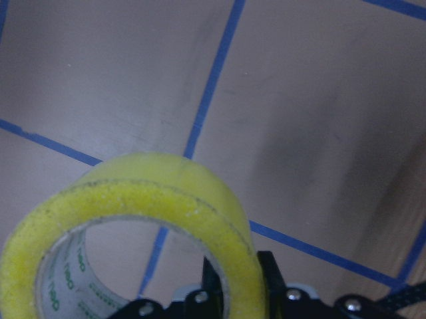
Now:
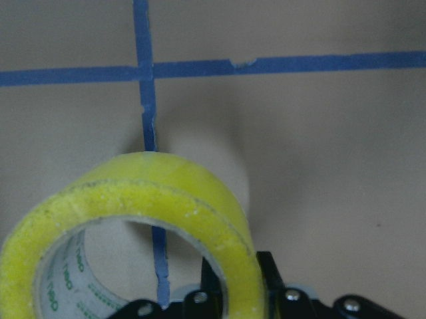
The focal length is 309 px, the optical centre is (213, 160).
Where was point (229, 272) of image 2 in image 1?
moved
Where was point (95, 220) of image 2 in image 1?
moved
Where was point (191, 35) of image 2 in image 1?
[8, 108]
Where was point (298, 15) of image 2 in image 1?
[60, 121]
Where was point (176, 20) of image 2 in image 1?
[3, 98]
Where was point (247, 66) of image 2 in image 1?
[30, 135]
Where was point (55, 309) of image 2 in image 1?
moved
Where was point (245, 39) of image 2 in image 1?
[32, 122]
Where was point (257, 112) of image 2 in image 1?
[28, 161]
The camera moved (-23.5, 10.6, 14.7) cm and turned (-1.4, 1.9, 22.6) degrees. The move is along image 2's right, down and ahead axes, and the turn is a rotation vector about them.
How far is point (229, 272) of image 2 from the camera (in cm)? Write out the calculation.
In image 1: it moved, so can't triangulate
Depth by eye: about 12.4 cm
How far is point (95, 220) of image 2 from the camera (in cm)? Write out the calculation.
In image 1: it moved, so can't triangulate
Depth by eye: about 12.1 cm
